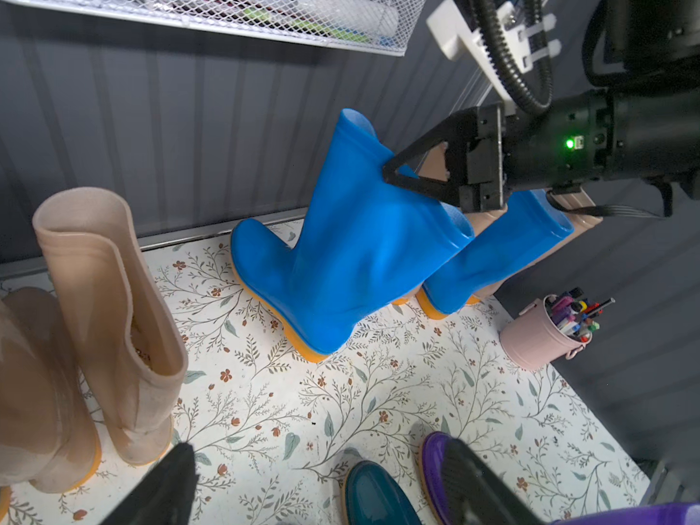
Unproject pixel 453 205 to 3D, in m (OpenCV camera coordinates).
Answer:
(0.080, -0.041, 0.268)

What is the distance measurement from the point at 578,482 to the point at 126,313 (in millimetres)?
706

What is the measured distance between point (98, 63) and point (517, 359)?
30.99 inches

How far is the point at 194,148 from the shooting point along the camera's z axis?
47.6 centimetres

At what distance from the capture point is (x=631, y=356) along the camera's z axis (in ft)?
2.170

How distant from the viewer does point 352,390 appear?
1.647 feet

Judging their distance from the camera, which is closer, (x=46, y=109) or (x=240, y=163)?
(x=46, y=109)

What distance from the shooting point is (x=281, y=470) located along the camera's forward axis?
399 millimetres

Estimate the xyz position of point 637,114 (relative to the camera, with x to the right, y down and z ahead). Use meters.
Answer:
(0.167, -0.081, 0.211)

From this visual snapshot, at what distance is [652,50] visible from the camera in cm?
19.4

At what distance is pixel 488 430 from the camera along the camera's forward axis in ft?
1.831

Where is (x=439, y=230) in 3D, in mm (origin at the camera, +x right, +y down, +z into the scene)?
(76, -26, 295)

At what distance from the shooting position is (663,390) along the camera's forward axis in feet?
2.090

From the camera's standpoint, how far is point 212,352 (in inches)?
17.66

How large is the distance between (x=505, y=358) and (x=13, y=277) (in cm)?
82.7

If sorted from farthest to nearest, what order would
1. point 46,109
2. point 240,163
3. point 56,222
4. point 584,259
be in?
point 584,259
point 240,163
point 46,109
point 56,222

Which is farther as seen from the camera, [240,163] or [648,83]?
[240,163]

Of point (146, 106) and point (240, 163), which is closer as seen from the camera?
point (146, 106)

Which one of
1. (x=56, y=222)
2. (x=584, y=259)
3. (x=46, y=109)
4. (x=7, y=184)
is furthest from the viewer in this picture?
(x=584, y=259)

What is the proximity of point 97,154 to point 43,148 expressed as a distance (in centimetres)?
5.5

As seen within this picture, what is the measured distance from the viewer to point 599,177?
23.3 cm

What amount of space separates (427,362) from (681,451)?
48.2cm

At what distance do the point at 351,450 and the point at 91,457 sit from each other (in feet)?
1.016
